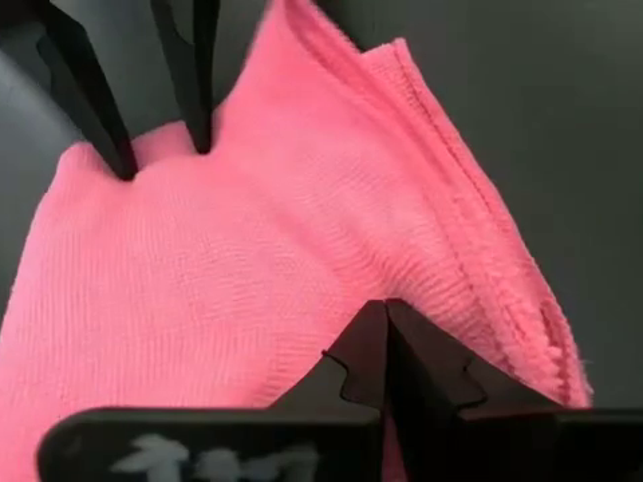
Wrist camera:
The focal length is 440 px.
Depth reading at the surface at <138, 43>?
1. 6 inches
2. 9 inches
2
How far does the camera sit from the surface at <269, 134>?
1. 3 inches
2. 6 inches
2
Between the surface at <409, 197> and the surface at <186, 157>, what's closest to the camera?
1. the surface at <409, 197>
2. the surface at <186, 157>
1
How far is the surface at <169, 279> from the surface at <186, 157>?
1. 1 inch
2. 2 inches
2
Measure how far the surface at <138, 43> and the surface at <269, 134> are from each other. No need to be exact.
4 inches
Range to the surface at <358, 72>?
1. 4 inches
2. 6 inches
2
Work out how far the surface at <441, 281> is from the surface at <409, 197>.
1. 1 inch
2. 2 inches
1
